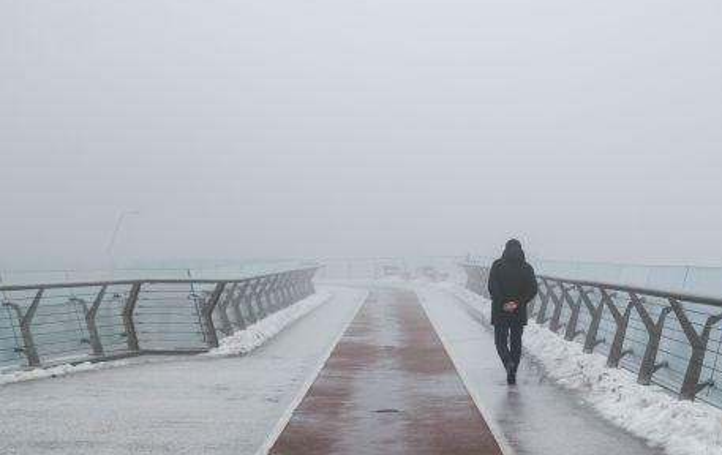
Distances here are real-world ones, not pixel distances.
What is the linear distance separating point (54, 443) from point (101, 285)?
7.43 m

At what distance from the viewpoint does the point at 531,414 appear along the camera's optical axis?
32.4 feet

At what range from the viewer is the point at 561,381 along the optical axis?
12618mm

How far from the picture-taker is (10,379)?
40.3 ft

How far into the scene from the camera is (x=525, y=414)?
32.3 ft

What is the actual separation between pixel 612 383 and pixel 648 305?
1.32 metres

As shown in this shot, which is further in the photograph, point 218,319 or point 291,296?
point 291,296

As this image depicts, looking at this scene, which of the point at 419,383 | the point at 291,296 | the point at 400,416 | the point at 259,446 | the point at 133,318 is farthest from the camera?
the point at 291,296

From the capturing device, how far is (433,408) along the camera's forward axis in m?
10.2

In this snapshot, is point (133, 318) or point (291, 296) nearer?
point (133, 318)

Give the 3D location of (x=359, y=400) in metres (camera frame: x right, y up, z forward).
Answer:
(-0.01, -2.21, 10.82)

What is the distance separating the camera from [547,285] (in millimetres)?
19590

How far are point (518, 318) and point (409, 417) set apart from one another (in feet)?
10.8

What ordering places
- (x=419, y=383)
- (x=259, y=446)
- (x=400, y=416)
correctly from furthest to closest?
(x=419, y=383) > (x=400, y=416) > (x=259, y=446)

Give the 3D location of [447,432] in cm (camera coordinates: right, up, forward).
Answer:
(91, -214, 885)

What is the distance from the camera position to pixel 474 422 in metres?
9.35

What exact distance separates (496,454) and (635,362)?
528 cm

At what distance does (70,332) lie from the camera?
14684 millimetres

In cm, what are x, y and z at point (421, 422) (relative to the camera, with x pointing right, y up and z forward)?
(67, -215, 935)

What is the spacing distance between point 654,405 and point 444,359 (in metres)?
6.07

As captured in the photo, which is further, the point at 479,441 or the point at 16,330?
the point at 16,330

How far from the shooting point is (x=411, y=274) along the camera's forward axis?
71727 mm

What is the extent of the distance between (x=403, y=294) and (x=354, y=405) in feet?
99.5
